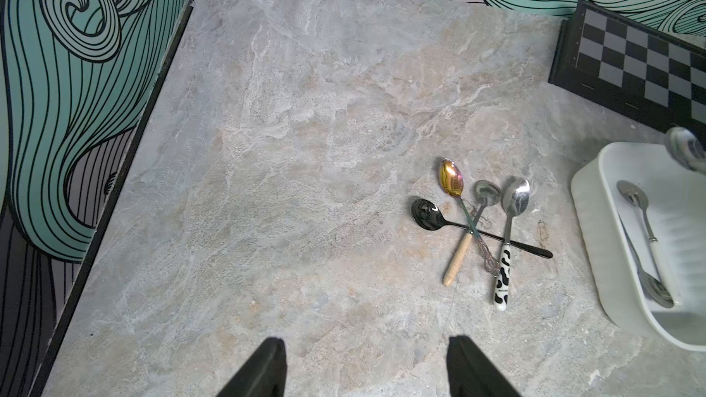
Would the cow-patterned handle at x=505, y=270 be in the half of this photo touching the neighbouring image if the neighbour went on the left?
no
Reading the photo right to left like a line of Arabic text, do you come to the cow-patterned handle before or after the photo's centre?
before
